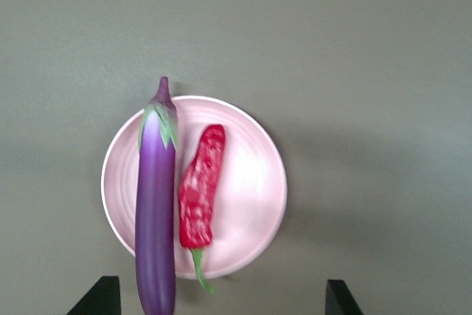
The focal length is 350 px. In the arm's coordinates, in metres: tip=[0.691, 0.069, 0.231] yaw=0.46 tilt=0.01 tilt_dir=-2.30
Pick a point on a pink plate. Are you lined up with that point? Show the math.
Pink plate: at (252, 192)
Going straight down, the gripper lands at: (239, 203)
Error right in the image ≈ 0.015 m
Error up in the image ≈ 0.013 m
Image right, in the arm's axes = (cos(yaw), sin(yaw)) = (cos(0.46), sin(0.46)) = (0.896, 0.444)
Image up, in the arm's axes = (-sin(yaw), cos(yaw)) = (-0.444, 0.896)
Move = error right * image right + error up * image up = 0.015 * (0.896, 0.444) + 0.013 * (-0.444, 0.896) = (0.008, 0.018) m
Goal = tip + move = (0.691, 0.069) + (0.008, 0.018) = (0.699, 0.087) m
Length of the move = sqrt(0.008^2 + 0.018^2) = 0.01970 m
Lined up (within 0.02 m)? 0.01970 < 0.02, so yes
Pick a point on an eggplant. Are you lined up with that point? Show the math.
Eggplant: at (159, 127)
Going straight down, the gripper lands at: (239, 203)
Error right in the image ≈ -0.072 m
Error up in the image ≈ 0.086 m
Image right, in the arm's axes = (cos(yaw), sin(yaw)) = (cos(0.46), sin(0.46)) = (0.896, 0.444)
Image up, in the arm's axes = (-sin(yaw), cos(yaw)) = (-0.444, 0.896)
Move = error right * image right + error up * image up = -0.072 * (0.896, 0.444) + 0.086 * (-0.444, 0.896) = (-0.103, 0.045) m
Goal = tip + move = (0.691, 0.069) + (-0.103, 0.045) = (0.588, 0.114) m
Length of the move = sqrt((-0.103)^2 + 0.045^2) = 0.112 m
Lined up (within 0.02 m)? 0.112 >= 0.02, so no
